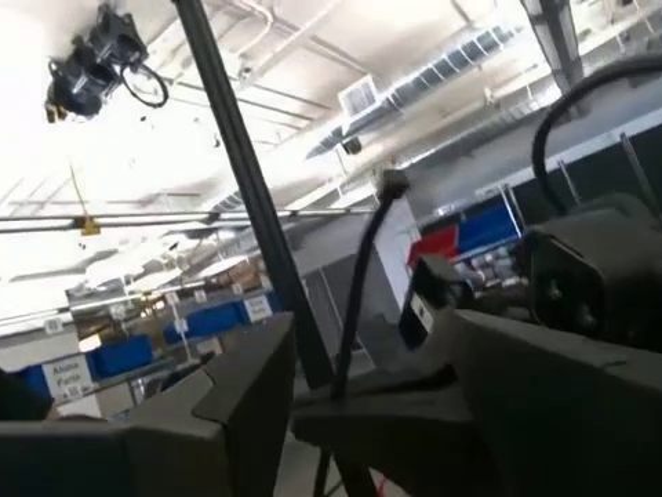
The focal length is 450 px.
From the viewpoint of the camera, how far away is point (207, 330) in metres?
3.566

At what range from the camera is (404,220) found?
5117mm

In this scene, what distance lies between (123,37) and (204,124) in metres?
1.233

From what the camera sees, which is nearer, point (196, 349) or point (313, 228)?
point (196, 349)

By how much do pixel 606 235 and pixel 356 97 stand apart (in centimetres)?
395.6

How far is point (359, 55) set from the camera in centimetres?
363.5

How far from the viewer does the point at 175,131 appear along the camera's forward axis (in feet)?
11.567

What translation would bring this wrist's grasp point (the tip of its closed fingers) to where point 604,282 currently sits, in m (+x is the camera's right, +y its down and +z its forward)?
(0.078, -0.008, 0.033)

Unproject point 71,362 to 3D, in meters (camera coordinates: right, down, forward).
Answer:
(-1.686, 0.737, 2.856)

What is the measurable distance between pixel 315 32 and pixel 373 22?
49.9 centimetres

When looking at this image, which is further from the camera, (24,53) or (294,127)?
(294,127)

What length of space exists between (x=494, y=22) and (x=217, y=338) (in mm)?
3278

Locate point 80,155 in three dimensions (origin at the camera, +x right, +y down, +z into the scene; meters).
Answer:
(-1.878, -0.698, 3.318)

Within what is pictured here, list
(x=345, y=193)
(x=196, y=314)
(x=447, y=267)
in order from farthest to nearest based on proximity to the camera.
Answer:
(x=345, y=193), (x=196, y=314), (x=447, y=267)

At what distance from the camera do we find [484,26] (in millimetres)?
3421

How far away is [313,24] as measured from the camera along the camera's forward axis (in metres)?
2.980

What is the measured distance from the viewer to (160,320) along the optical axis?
3.481 meters

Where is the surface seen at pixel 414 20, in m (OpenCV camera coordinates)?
(0.640, -1.757, 3.426)

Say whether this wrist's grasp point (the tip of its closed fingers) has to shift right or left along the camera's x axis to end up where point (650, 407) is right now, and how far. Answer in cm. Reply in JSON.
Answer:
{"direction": "right", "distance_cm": 2.8}

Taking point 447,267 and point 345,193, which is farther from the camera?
point 345,193

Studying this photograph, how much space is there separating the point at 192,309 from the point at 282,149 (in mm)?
1762

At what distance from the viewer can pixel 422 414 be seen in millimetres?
154

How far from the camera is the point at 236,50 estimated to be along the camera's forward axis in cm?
311.4

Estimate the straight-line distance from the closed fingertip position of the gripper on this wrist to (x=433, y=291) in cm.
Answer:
13.7

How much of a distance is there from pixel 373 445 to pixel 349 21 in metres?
3.502

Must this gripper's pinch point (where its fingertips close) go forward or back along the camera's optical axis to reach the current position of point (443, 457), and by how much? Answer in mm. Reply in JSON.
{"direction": "forward", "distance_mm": 48}

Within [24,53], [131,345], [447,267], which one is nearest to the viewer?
[447,267]
